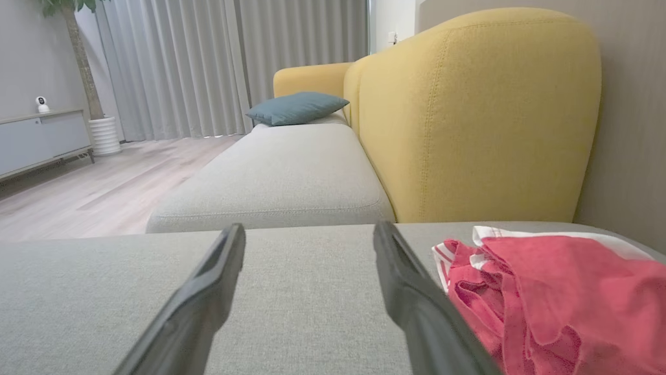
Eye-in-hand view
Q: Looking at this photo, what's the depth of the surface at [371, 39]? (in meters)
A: 3.39 metres.
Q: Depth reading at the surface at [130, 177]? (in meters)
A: 2.23 metres.
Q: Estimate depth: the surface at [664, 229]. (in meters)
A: 0.47 metres.
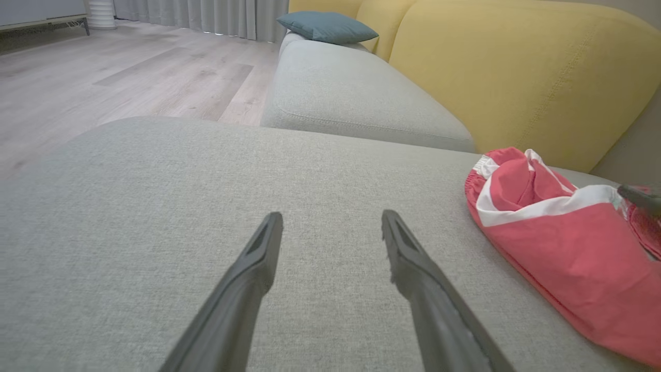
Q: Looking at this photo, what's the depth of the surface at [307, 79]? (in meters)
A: 0.71 metres.
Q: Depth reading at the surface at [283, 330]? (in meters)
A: 0.16 metres.
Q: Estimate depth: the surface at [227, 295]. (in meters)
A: 0.07 metres.
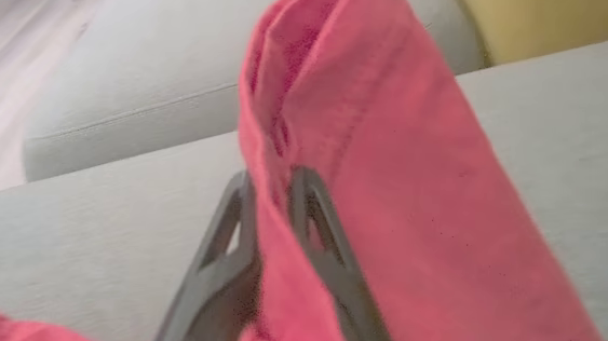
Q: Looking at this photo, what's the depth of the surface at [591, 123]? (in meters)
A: 0.30 metres.
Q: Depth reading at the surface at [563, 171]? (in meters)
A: 0.28 metres.
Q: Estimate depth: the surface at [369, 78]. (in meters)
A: 0.13 metres.
